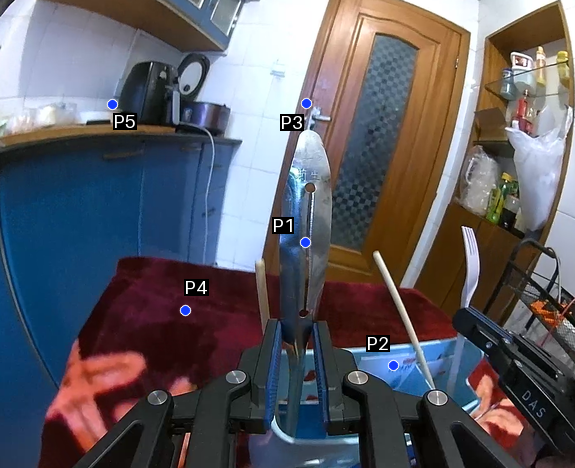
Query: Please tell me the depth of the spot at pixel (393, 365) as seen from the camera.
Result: Maybe 16.1 centimetres.
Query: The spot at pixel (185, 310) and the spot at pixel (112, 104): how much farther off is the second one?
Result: Around 58.8 centimetres, I think.
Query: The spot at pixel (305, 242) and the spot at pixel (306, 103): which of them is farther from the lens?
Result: That's the spot at pixel (306, 103).
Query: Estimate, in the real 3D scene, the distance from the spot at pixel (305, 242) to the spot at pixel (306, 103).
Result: The distance is about 133.9 centimetres.
